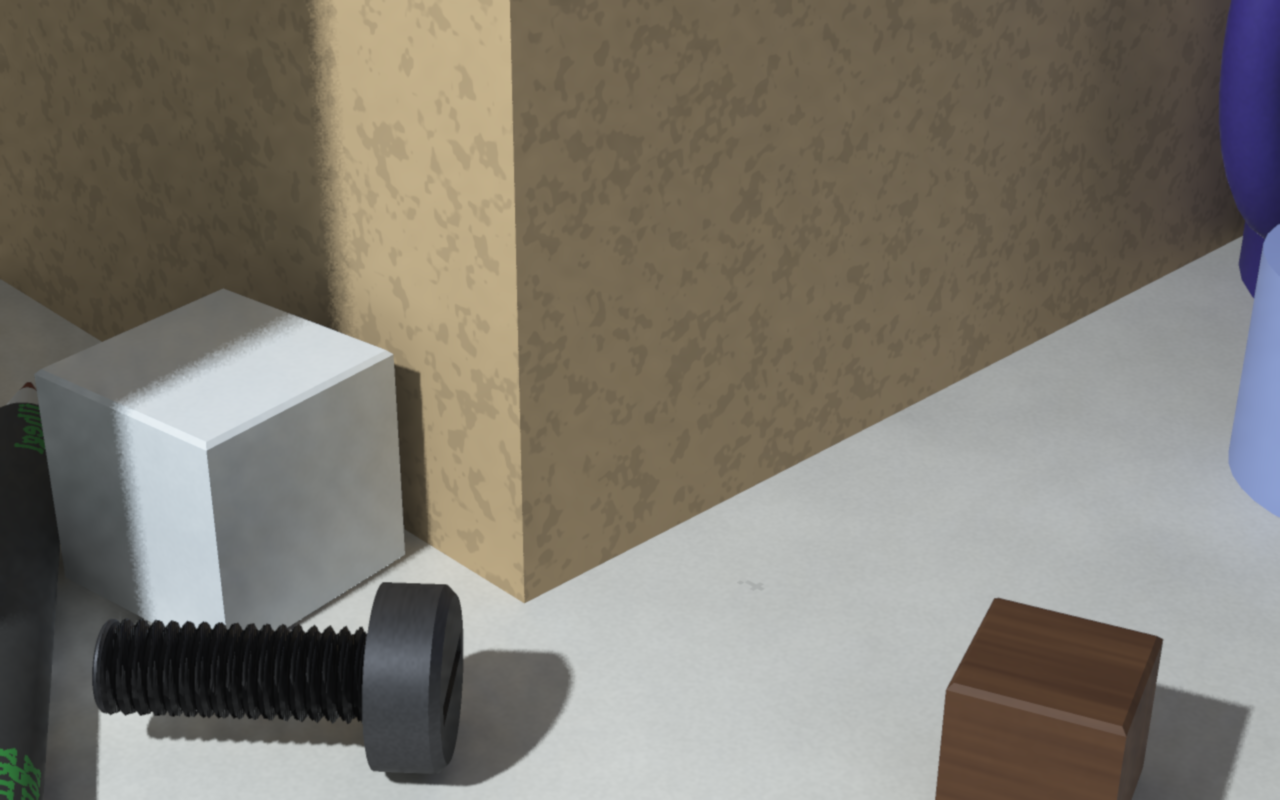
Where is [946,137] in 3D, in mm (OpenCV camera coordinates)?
(47, -41, 308)

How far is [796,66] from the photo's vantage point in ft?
0.908

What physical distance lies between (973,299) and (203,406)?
0.135 meters

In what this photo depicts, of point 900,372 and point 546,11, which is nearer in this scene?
point 546,11

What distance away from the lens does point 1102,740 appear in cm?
22.0

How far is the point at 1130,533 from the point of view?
0.961 ft

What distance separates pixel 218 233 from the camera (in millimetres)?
304

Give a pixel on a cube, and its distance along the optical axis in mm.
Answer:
(1047,708), 222 mm

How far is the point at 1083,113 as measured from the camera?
33.4 cm

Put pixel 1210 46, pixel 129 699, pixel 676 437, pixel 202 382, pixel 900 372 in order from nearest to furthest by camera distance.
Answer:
pixel 129 699
pixel 202 382
pixel 676 437
pixel 900 372
pixel 1210 46

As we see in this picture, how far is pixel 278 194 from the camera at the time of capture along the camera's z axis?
288 mm

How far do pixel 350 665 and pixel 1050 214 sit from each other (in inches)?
6.20

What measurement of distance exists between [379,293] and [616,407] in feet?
0.120

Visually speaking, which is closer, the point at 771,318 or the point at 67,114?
the point at 771,318

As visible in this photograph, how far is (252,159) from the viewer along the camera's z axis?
29.0cm

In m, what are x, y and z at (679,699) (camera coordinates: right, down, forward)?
(0.005, 0.039, 0.257)

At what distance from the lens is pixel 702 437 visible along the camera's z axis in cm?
29.1
